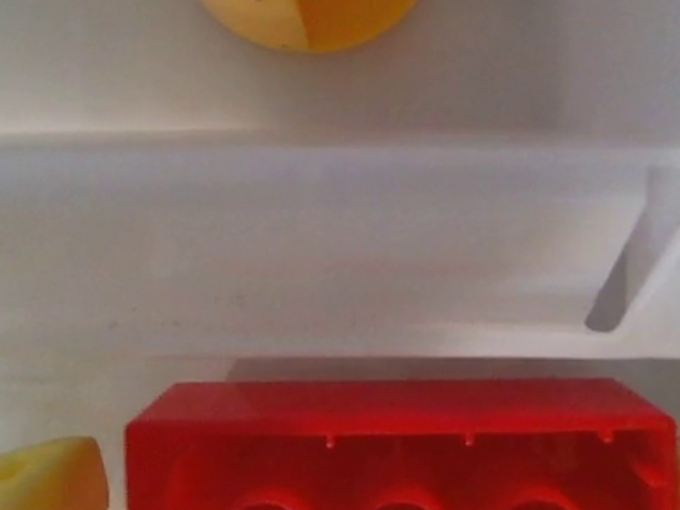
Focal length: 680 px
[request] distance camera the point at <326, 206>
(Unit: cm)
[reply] 5.7 cm
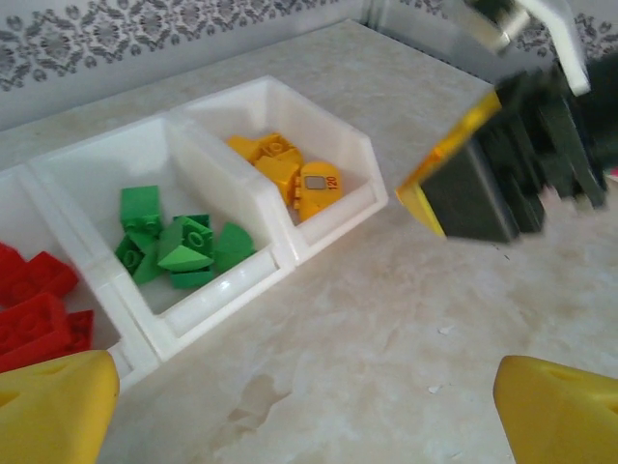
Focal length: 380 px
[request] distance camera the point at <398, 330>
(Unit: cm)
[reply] 30.7 cm
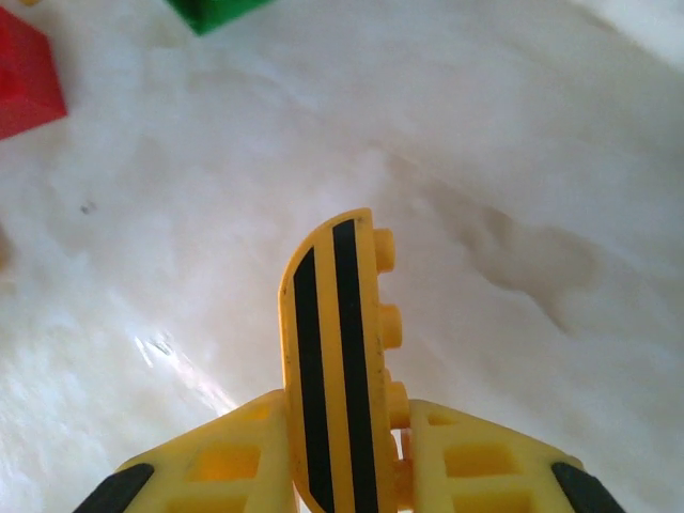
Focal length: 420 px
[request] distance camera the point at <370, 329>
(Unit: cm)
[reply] 7.9 cm
